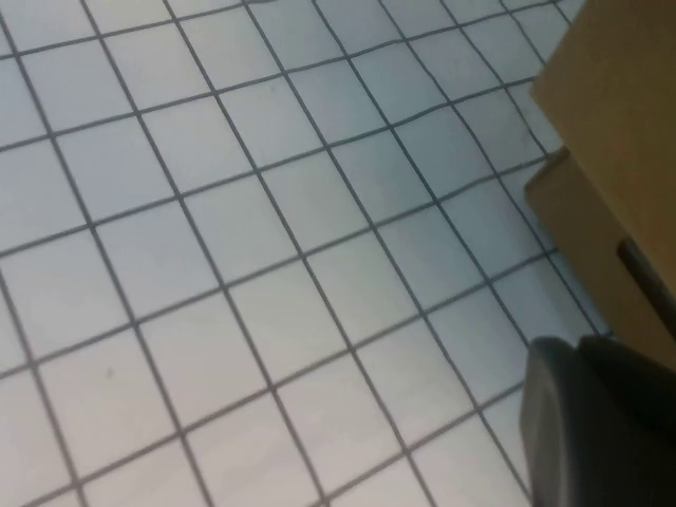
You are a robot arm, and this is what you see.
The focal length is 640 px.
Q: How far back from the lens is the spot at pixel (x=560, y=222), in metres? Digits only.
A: 0.316
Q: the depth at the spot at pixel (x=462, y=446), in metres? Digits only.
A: 0.275
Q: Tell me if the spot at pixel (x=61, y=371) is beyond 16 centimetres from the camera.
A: Yes
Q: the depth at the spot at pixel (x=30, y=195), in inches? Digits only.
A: 11.2
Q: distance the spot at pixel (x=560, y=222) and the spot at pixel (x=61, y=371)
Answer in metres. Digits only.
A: 0.236
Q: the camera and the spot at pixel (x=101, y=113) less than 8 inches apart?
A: No
